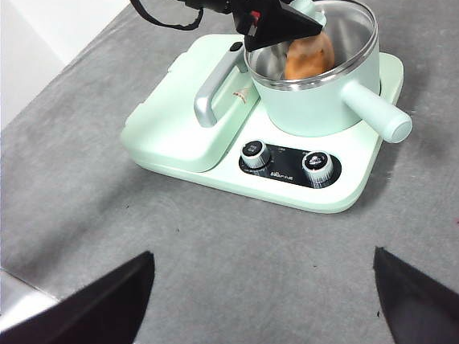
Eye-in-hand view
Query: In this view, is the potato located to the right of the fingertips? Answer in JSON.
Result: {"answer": true}
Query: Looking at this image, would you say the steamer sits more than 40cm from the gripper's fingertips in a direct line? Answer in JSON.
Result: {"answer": false}
